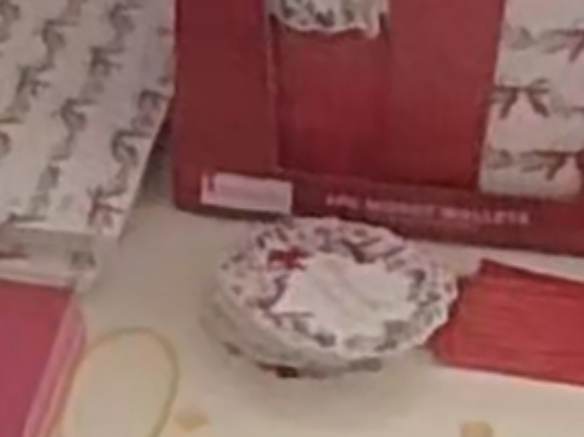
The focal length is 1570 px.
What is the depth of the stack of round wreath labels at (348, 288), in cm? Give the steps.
Edges: (209, 297), (456, 297)
Actual size ~ 8.9 cm
Size in the image = 456 - 209 = 247 px
Distance from the camera = focal length * actual size / size in the image = 1570 * 8.9 / 247 = 56.6 cm
